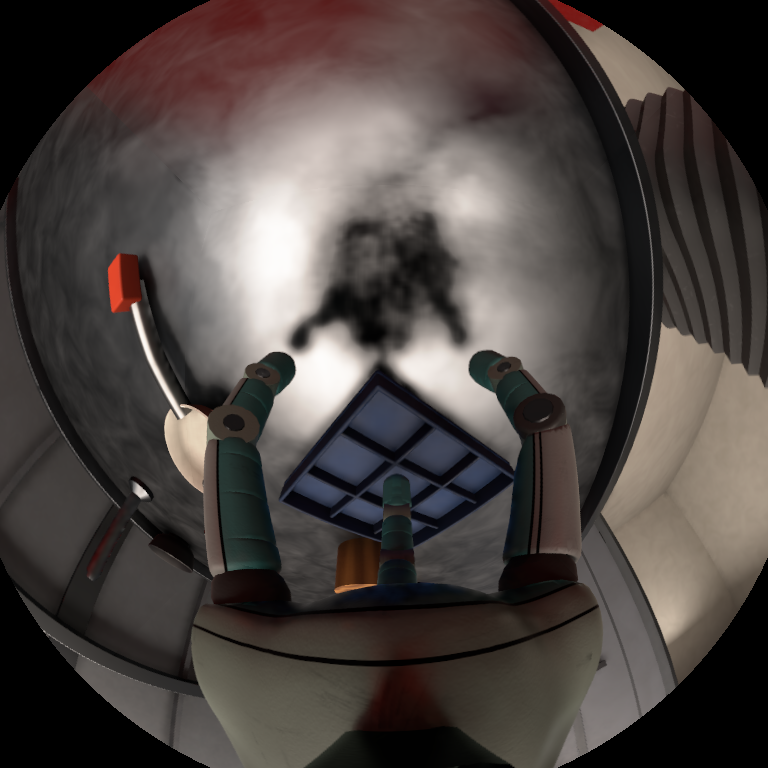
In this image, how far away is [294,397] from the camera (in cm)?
15.5

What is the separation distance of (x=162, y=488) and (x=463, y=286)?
37.4 cm

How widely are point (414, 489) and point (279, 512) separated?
0.137m

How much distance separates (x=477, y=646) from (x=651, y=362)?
23.9cm

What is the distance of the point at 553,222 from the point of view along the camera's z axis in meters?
0.106

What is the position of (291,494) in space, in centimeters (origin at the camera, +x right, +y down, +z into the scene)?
(-7.5, 9.0, 18.4)

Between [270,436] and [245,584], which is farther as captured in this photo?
[270,436]

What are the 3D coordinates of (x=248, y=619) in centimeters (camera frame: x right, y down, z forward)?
(-2.3, 3.9, 2.5)

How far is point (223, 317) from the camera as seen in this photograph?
128mm

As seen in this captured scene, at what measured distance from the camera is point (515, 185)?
0.098 meters

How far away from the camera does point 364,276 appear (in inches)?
4.85

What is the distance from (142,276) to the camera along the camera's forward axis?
0.107 metres

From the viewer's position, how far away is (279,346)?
139 millimetres

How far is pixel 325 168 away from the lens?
0.094m

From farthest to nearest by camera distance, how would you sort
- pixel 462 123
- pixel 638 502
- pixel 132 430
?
pixel 638 502
pixel 132 430
pixel 462 123

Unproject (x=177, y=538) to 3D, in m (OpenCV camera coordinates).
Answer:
(-0.343, 0.257, 0.266)

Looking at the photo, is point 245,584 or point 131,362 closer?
point 245,584

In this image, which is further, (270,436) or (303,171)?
(270,436)

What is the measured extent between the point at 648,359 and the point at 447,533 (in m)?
0.260

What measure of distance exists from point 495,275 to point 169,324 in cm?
20.9

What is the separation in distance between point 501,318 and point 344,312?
0.090 metres

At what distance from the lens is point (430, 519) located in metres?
0.207

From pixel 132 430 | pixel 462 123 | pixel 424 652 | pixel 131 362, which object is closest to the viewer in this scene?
pixel 424 652
